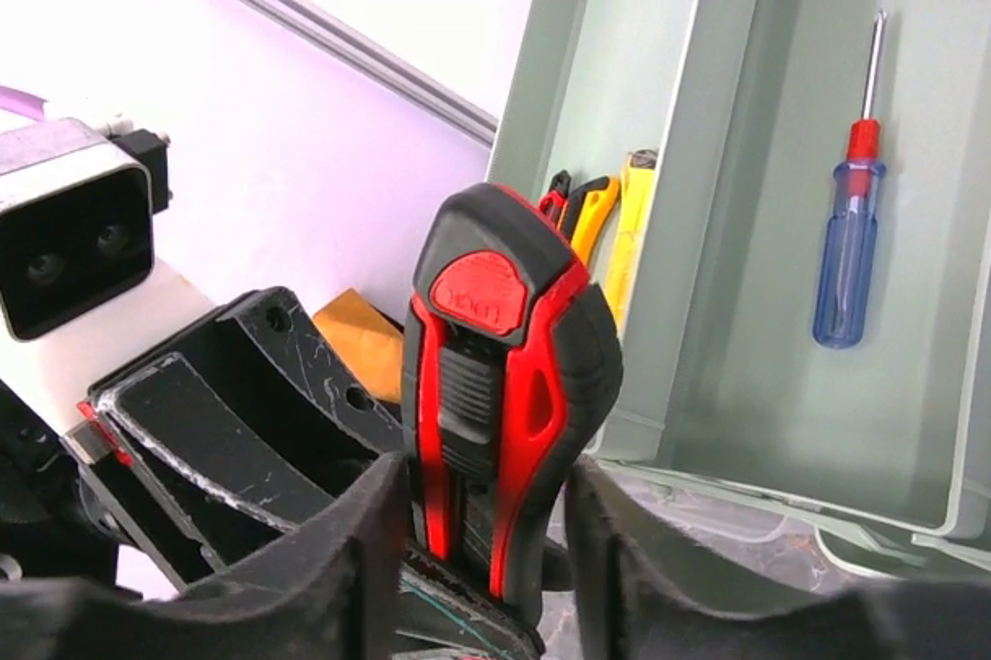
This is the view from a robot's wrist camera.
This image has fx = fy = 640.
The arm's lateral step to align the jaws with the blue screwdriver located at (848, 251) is 182 millimetres to the right.
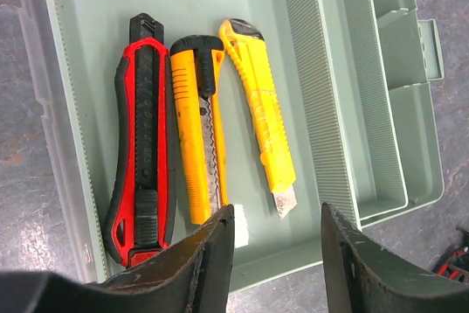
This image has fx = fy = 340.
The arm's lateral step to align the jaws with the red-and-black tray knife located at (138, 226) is 82 millimetres to the left.
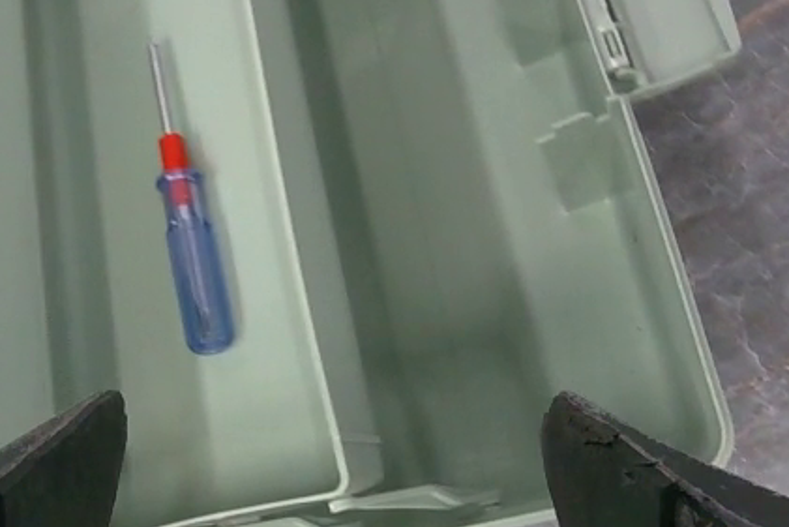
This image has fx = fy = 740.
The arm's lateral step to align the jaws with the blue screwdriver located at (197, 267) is 67 millimetres to the left.
